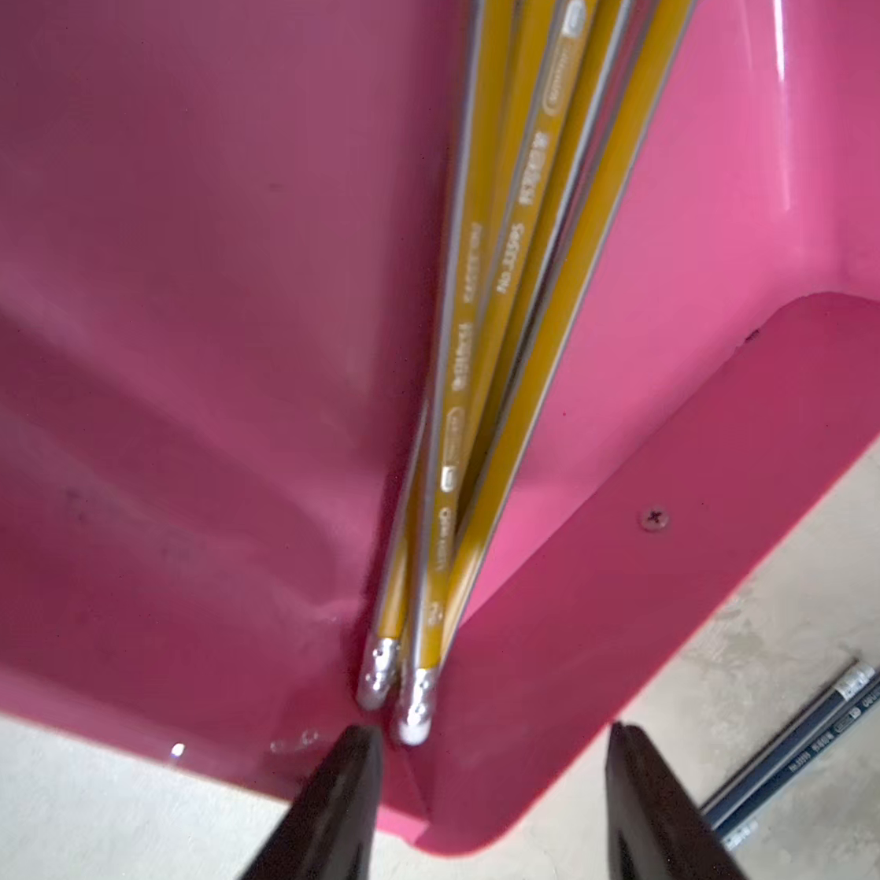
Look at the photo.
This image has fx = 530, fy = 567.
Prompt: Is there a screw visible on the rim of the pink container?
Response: Yes, there is.

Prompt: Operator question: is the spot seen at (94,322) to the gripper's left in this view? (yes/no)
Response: yes

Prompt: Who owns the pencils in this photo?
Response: The photo can't tell us who owns the pencils.

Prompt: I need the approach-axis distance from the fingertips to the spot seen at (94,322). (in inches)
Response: 1.2

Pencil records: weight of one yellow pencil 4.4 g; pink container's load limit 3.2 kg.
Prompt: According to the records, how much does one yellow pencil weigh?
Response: 4.4 g

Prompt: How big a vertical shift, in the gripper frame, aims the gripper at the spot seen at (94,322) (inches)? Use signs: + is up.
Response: +2.6

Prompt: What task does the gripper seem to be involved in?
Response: It seems to be sorting pencils, either putting them into or taking them out of a pink container.

